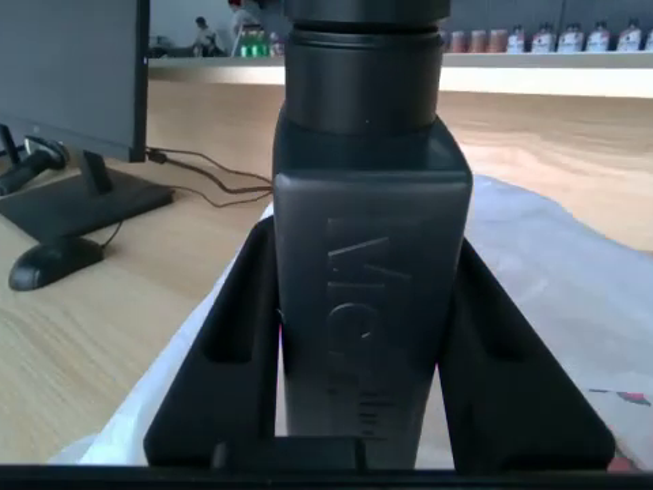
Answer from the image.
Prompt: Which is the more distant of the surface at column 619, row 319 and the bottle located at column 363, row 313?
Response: the surface at column 619, row 319

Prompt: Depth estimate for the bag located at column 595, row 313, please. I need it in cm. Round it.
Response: 16 cm

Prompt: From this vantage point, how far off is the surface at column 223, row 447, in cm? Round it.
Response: 6 cm

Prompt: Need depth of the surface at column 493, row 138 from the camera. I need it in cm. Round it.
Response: 46 cm

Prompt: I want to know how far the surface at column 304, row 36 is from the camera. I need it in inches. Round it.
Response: 3 in

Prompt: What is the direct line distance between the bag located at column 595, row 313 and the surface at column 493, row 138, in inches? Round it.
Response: 14 in

